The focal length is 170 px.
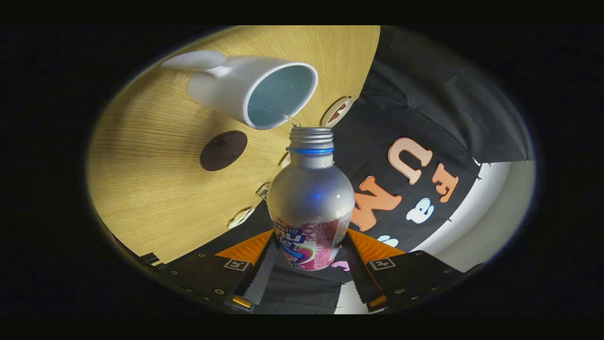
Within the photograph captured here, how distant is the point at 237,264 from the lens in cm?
7.4

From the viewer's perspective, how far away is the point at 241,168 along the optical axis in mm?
456

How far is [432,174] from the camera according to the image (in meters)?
0.701

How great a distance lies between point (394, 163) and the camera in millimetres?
733

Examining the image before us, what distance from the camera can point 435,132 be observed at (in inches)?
27.01

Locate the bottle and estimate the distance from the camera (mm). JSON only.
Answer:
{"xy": [310, 203], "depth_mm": 95}

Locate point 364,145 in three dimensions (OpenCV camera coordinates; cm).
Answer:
(21.7, -23.6, 75.9)

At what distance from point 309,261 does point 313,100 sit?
529mm

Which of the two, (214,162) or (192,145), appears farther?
(214,162)

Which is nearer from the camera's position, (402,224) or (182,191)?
(182,191)

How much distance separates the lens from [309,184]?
9.6cm

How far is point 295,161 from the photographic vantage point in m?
0.100

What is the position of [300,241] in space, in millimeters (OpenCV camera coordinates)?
(-13, 46, 111)

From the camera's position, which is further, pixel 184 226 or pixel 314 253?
pixel 184 226

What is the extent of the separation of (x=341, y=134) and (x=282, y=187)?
2.465 ft

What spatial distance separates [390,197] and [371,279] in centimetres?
72.4

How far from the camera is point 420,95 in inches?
23.40

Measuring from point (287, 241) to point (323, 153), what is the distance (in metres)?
0.079
